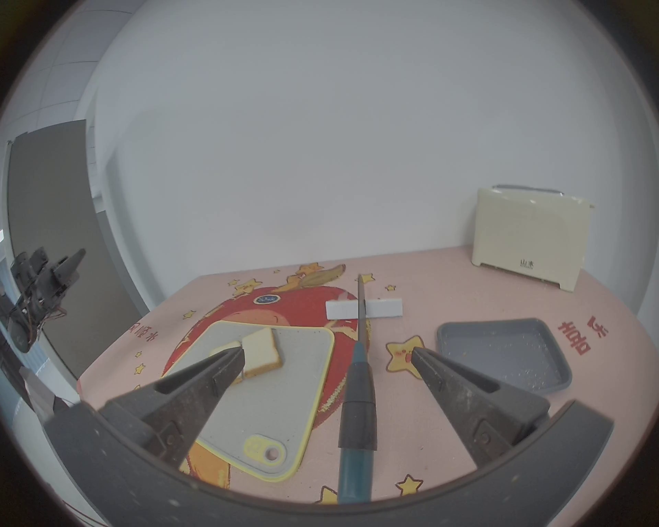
i need the depth for the point at (202, 368)
Options: 1.1 inches | 2.4 inches
2.4 inches
i need the depth for the point at (354, 228)
Options: 55.5 inches | 17.9 inches | 31.6 inches | 10.2 inches
17.9 inches
Can you measure the point at (354, 228) to the point at (265, 134)?
Options: 8.7 inches | 13.5 inches
13.5 inches
